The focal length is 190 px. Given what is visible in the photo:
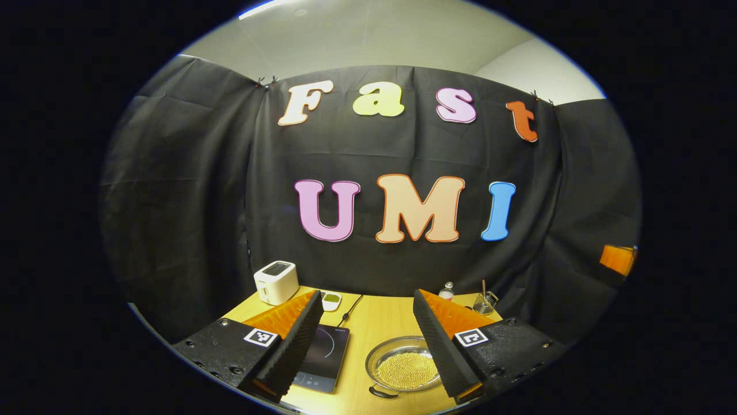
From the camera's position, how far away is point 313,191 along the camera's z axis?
785 millimetres

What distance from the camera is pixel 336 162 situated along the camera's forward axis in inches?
29.30

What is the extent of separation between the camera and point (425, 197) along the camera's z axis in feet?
2.23

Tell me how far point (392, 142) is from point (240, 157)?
799 millimetres

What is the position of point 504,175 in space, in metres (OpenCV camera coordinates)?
(0.589, -0.174, 0.628)

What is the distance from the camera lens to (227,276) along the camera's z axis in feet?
2.40

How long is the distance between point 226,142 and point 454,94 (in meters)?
1.15

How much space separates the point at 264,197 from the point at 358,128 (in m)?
0.60

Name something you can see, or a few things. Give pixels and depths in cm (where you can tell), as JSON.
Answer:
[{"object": "little bottle", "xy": [446, 290], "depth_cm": 59.9}, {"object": "glass holder", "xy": [486, 301]}, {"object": "pot", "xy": [403, 364]}, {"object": "induction cooktop", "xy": [323, 357]}, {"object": "small dish", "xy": [331, 300], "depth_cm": 73.5}, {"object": "white toaster", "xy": [276, 281], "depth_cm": 62.7}]

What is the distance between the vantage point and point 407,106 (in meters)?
0.66

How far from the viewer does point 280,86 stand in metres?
0.78

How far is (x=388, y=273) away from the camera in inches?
30.62

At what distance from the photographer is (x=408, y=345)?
45.1cm

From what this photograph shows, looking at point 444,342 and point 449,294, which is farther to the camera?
point 449,294

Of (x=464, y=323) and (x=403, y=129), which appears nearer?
(x=464, y=323)

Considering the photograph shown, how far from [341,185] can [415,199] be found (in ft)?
1.00

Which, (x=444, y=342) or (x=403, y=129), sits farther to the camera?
(x=403, y=129)

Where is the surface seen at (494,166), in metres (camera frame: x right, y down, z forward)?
(0.537, -0.213, 0.632)
